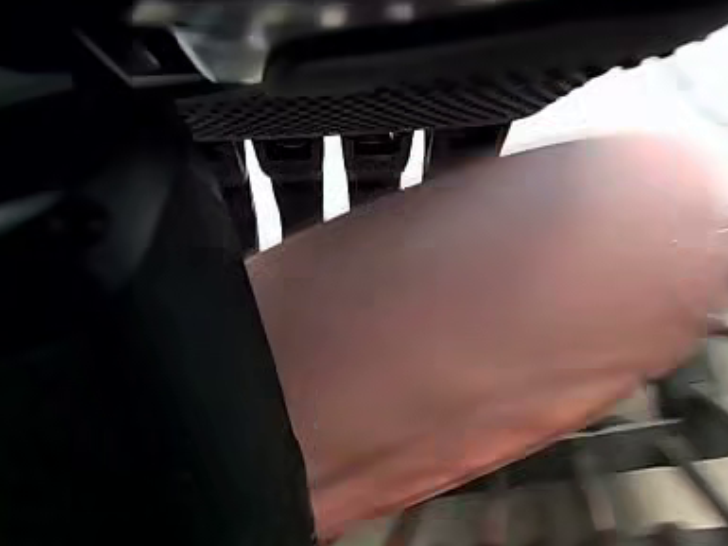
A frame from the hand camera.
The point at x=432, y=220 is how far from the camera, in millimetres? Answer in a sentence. The estimated depth of the point at x=432, y=220 from the camera is 112 mm.
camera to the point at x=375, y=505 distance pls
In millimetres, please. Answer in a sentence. From the lens, the point at x=375, y=505 is about 119 mm away.
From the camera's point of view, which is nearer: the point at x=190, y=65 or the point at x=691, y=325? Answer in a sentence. Of the point at x=190, y=65 and the point at x=691, y=325, the lower depth value goes to the point at x=190, y=65.
